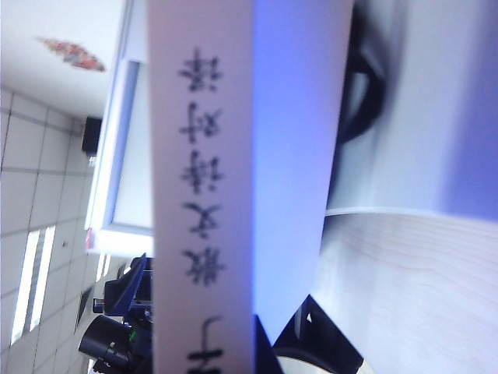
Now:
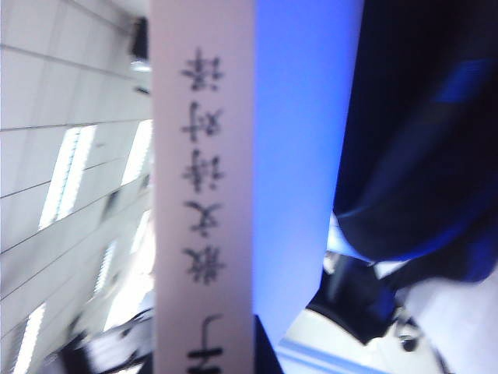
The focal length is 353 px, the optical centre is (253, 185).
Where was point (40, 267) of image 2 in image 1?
out of view
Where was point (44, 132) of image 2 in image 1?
[5, 242]
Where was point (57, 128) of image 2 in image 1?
[20, 233]
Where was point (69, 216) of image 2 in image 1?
[42, 323]
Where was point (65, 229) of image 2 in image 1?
[39, 340]
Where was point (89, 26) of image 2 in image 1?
[40, 132]
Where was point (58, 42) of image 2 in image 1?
[11, 152]
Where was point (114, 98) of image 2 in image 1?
[75, 195]
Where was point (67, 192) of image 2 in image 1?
[36, 299]
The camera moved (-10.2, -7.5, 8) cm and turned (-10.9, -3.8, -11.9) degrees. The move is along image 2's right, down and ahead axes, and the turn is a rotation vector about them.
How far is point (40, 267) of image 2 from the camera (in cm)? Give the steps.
Match in image 1: out of view, so can't triangulate
Depth ~ 391.1 cm
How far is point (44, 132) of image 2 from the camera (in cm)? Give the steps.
Match in image 1: (5, 242)
Lens distortion: small
Without the rotation = (5, 242) rotated by (10.9, 3.8, 11.9) degrees = (39, 126)
Disparity in y = 126 - 132 = -6 px, too small to triangulate
Depth ~ 319.1 cm
